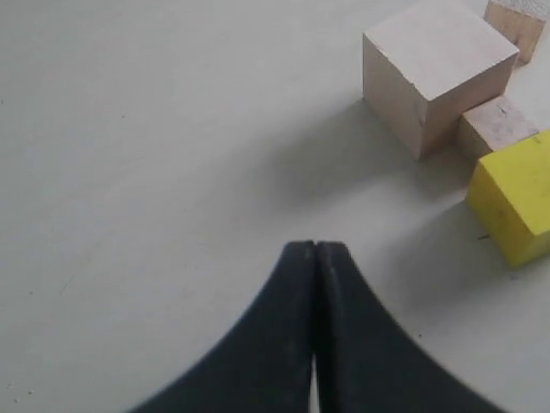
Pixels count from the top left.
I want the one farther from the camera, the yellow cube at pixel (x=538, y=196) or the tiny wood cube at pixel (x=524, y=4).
The tiny wood cube.
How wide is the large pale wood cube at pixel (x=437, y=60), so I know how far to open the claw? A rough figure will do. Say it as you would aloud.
Four inches.
